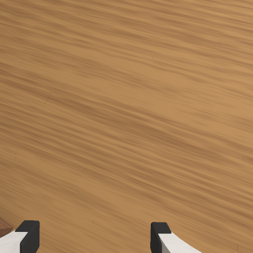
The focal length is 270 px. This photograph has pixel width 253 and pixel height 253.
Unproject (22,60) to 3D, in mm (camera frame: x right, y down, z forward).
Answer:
(-112, -71, 284)

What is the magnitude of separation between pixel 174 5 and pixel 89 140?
6.61 inches

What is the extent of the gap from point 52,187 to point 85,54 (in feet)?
0.454

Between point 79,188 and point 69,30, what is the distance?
170 millimetres

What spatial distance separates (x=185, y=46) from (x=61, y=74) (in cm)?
12.8

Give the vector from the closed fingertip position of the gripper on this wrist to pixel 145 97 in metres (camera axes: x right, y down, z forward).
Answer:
(0.037, -0.093, 0.096)

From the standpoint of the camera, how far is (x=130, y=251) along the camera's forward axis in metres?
0.216

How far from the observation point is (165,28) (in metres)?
0.275

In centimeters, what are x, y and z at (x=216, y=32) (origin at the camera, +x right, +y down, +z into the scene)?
(8.9, -9.4, 26.7)

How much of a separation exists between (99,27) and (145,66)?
70 mm

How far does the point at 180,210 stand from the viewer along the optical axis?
0.726 feet

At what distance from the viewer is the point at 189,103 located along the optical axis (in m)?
0.248

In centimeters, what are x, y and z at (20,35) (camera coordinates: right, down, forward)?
(-12.0, -10.3, 29.5)

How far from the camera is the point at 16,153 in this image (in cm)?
25.3

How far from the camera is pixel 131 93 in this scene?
10.15 inches

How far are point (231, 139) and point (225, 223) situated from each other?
0.228 feet

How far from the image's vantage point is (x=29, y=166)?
247 millimetres

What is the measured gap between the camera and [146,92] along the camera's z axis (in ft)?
0.840

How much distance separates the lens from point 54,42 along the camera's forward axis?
0.286 meters
